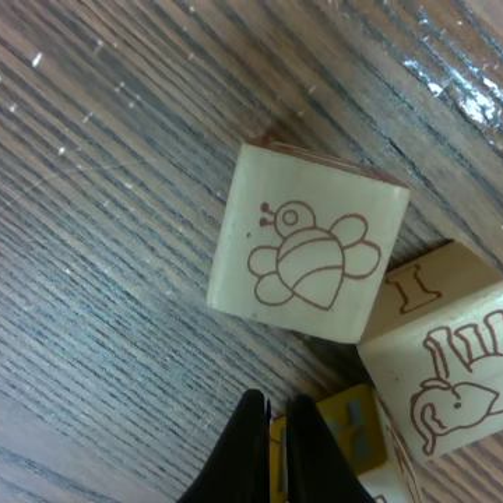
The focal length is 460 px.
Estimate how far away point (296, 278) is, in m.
0.080
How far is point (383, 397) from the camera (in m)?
0.086
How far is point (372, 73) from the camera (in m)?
0.099
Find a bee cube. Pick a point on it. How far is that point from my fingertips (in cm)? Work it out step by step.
Where the fingertips would meet: at (288, 415), depth ≈ 9.5 cm
Bee cube: at (313, 210), depth ≈ 7.7 cm
Forward = object depth - fingertip depth = 7.7 - 9.5 = -1.8 cm
Right of the fingertips ≈ 0.4 cm
Down from the fingertips ≈ -4.1 cm
Distance = √(forward² + right² + down²) = √((-1.8)² + 0.4² + (-4.1)²) = 4.5 cm
